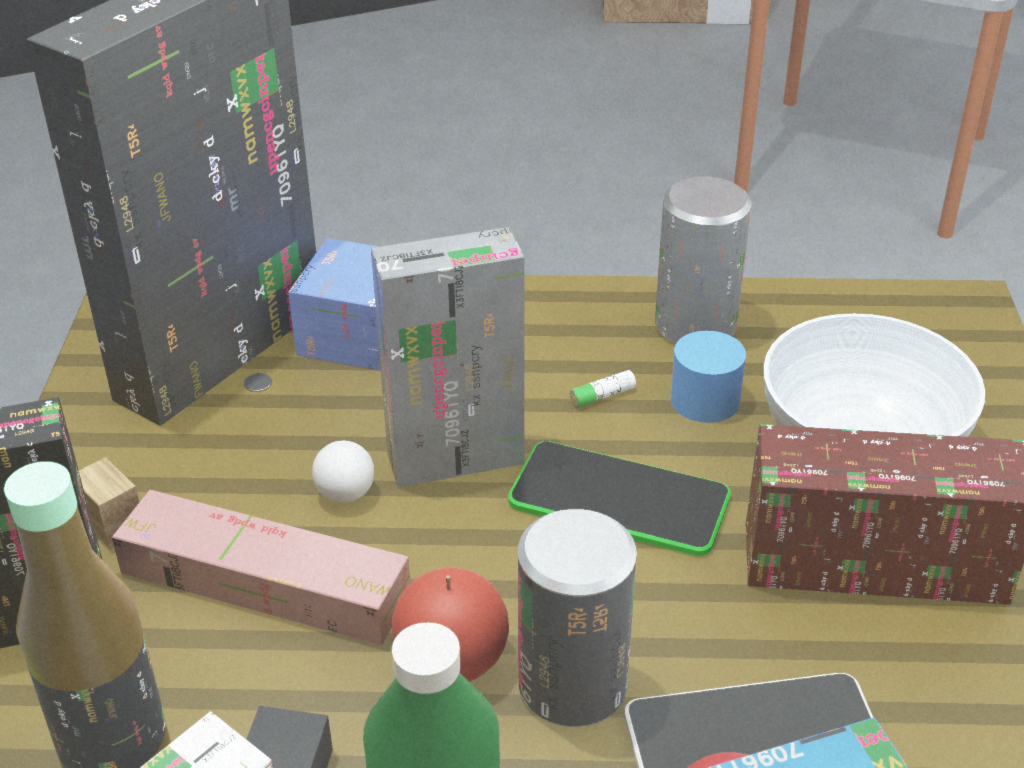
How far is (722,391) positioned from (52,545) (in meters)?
0.523

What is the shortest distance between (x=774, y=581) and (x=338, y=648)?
0.283 meters

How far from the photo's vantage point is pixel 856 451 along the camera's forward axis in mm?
898

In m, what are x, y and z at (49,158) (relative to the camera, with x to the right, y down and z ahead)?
(-0.908, -0.443, 2.809)

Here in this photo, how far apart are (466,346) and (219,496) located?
21.1 centimetres

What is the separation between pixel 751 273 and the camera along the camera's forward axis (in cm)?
249.0

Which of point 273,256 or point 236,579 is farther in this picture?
point 273,256

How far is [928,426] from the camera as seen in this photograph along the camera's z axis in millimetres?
1033

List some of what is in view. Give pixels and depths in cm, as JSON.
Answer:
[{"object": "block", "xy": [108, 498], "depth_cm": 94.0}, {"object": "cylinder", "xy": [707, 376], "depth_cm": 103.2}]

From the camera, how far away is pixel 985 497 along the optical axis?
0.865 meters

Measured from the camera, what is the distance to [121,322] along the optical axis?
1.012 metres

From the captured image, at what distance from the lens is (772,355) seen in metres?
1.021

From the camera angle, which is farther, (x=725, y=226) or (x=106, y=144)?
(x=725, y=226)

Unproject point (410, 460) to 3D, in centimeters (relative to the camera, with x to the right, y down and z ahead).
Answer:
(-7.0, 5.3, 99.3)

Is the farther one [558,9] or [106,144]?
[558,9]

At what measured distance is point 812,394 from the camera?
106.0 cm

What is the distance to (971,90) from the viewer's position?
2.392 metres

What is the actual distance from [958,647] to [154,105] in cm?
62.0
